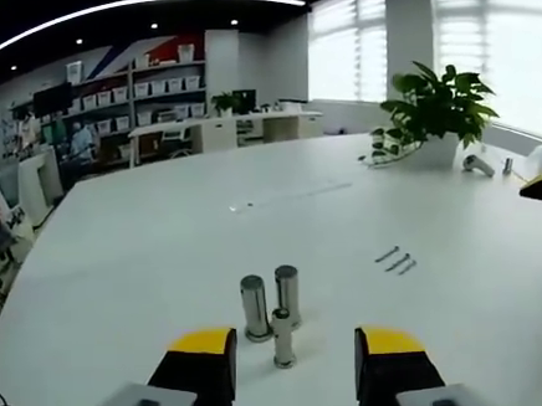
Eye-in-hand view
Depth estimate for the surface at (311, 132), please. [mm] 3464 millimetres
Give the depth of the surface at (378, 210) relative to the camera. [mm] 461 millimetres
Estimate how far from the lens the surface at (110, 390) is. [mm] 151 millimetres
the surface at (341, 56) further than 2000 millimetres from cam Yep
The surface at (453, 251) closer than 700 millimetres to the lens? Yep
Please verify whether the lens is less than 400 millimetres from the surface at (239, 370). Yep
